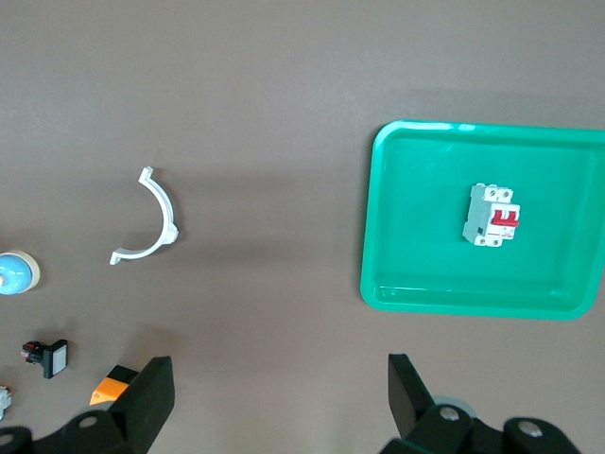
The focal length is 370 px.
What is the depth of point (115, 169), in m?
0.510
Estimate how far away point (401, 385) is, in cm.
12.5
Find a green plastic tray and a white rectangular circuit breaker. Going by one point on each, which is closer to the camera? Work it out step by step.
Green plastic tray: at (421, 267), depth ≈ 53.3 cm
White rectangular circuit breaker: at (492, 221), depth ≈ 44.4 cm
Depths: 44.4 < 53.3
Answer: white rectangular circuit breaker
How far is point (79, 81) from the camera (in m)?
0.483
